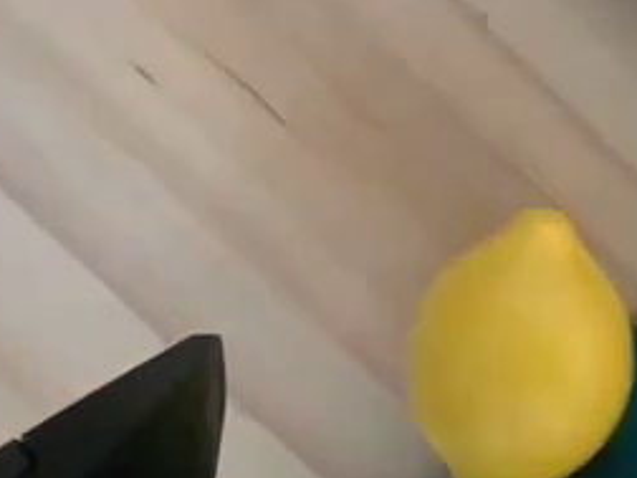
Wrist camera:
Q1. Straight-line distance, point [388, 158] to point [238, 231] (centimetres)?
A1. 3.8

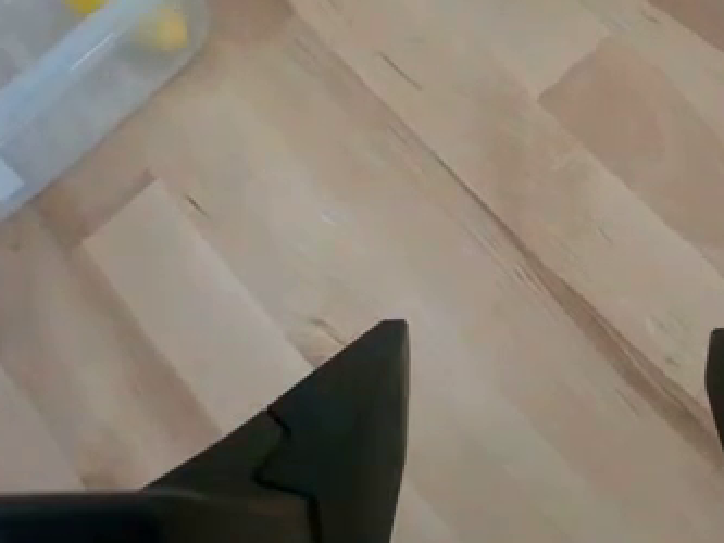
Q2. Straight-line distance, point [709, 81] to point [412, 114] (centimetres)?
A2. 12.6

